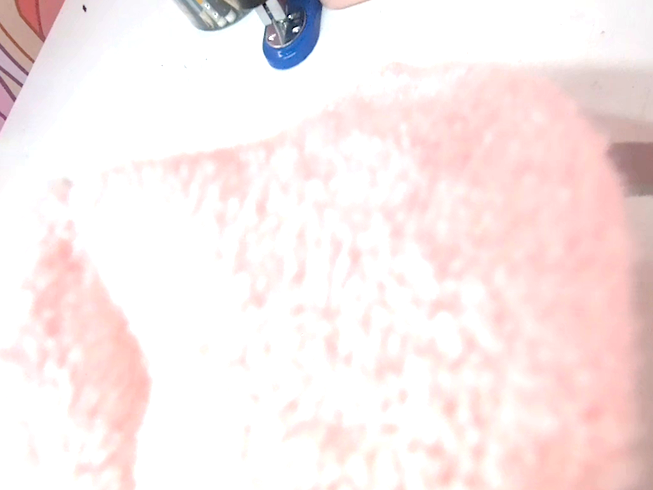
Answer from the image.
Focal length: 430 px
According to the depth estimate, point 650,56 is 17.6 centimeters from the camera.
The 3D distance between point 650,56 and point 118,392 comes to 21.8 centimeters.
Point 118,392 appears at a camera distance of 5.1 centimeters.
